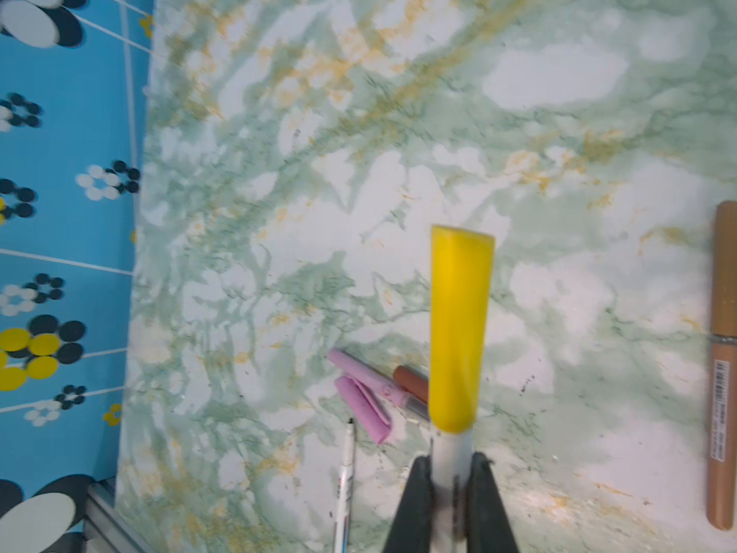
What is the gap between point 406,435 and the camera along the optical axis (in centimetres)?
25.0

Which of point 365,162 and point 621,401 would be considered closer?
point 621,401

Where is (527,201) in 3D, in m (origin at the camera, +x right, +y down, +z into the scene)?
(0.098, -0.043, 0.198)

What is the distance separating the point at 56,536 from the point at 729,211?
847mm

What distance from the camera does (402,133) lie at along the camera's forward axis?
26.3cm

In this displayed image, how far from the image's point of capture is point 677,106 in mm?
148

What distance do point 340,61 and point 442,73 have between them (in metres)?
0.108

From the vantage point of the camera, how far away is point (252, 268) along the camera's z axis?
0.380m

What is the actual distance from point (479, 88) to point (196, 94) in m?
0.379

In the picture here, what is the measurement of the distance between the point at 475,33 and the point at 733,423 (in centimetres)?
25.6

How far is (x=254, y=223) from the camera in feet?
1.253

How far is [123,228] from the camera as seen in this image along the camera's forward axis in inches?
24.46

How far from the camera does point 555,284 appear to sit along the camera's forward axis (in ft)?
0.604

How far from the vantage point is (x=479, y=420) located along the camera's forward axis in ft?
0.699

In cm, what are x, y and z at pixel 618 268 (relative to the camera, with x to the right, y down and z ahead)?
(13.4, -0.4, 16.3)

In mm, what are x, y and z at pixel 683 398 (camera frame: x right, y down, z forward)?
(154, 57, 142)

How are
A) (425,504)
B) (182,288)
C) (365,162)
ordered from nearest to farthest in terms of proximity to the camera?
1. (425,504)
2. (365,162)
3. (182,288)

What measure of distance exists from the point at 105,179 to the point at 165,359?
0.288 metres

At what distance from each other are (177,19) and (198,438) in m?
0.488

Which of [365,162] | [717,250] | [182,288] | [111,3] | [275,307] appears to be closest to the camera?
[717,250]

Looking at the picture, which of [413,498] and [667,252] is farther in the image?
[667,252]

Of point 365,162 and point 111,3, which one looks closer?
point 365,162

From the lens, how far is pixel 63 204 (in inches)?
22.59
